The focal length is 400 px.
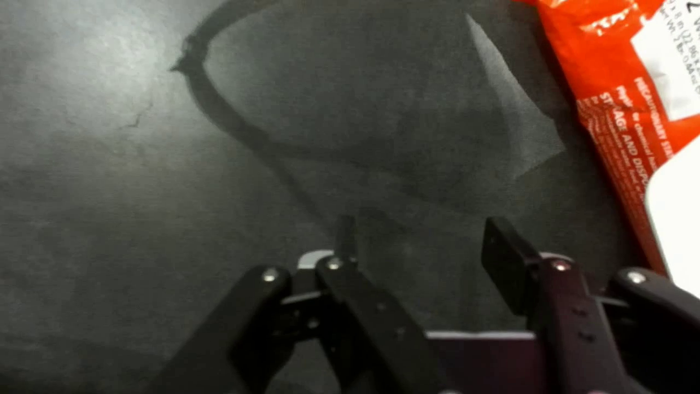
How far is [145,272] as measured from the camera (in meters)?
0.197

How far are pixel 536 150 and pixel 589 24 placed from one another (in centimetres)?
6.0

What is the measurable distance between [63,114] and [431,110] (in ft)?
0.544

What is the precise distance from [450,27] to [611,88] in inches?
2.73

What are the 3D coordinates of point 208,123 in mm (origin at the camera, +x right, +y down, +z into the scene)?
(-65, -34, 183)

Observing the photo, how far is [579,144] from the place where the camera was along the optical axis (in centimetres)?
19.1

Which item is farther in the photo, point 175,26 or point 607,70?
point 175,26

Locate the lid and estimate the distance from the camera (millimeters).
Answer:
(681,219), 134 millimeters

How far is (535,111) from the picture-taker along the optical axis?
0.187m

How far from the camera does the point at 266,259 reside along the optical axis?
198mm

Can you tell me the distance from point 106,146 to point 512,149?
0.188 m

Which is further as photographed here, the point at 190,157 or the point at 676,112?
the point at 190,157

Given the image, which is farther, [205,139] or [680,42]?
[205,139]

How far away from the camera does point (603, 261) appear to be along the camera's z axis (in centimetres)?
20.4

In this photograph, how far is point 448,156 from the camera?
0.190m

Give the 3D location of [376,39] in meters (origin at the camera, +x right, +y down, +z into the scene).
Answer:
(0.011, -0.070, 0.178)

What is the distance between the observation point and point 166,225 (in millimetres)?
192

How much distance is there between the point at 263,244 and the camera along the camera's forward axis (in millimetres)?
196
